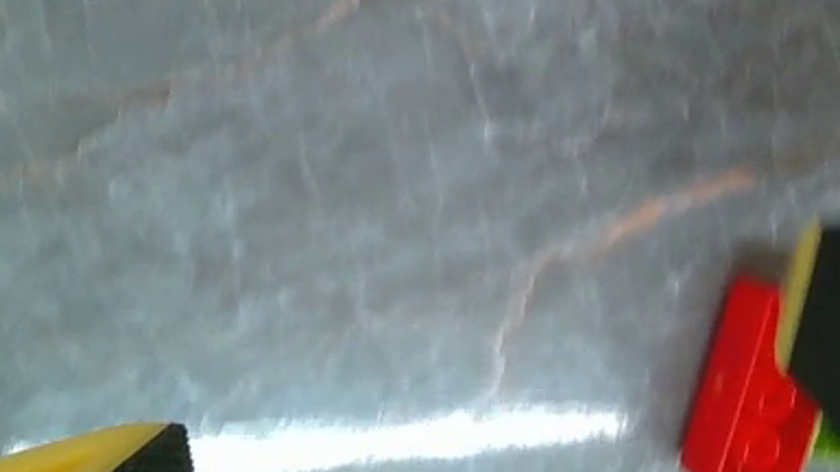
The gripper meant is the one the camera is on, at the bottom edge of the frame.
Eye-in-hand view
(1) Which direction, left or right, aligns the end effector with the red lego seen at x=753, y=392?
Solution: Right.
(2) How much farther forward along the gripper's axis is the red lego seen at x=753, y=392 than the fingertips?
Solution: About 133 mm.
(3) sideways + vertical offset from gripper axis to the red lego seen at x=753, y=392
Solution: Right: 66 mm; down: 107 mm.
